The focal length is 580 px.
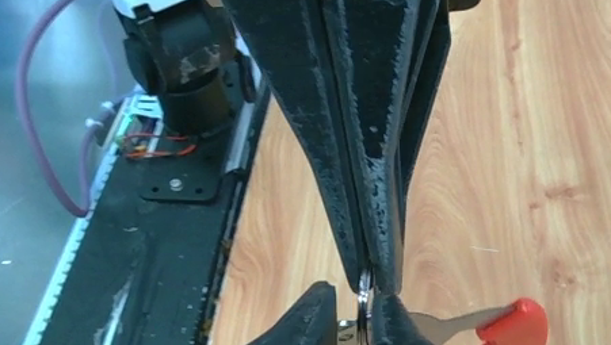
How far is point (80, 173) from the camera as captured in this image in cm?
56.5

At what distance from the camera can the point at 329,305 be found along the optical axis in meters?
0.133

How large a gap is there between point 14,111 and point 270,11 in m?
0.598

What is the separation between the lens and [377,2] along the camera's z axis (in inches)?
4.37

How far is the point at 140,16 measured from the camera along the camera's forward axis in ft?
1.514

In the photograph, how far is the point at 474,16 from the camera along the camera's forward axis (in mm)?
679

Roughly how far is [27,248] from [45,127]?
0.485 feet

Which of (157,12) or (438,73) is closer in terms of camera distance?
(438,73)

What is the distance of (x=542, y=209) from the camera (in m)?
0.490

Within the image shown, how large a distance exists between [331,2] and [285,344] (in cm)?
6.6

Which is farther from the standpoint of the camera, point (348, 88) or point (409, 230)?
point (409, 230)

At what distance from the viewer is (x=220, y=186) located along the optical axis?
0.542 metres

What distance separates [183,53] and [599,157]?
38.0 cm

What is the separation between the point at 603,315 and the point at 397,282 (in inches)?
13.74

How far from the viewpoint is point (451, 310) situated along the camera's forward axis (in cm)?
43.6

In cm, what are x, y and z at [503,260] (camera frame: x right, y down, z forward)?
(16.3, 7.2, 46.0)

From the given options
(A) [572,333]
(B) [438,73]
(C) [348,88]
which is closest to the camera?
(C) [348,88]

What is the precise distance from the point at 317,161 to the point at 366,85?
0.82 inches

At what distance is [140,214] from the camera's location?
0.530m

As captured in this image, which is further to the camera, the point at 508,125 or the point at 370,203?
the point at 508,125

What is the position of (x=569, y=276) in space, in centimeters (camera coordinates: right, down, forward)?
(21.4, 8.4, 44.3)

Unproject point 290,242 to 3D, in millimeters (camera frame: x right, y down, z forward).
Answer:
(-11, 60, 495)

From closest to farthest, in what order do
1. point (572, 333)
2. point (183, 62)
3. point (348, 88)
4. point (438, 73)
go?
point (348, 88)
point (438, 73)
point (572, 333)
point (183, 62)
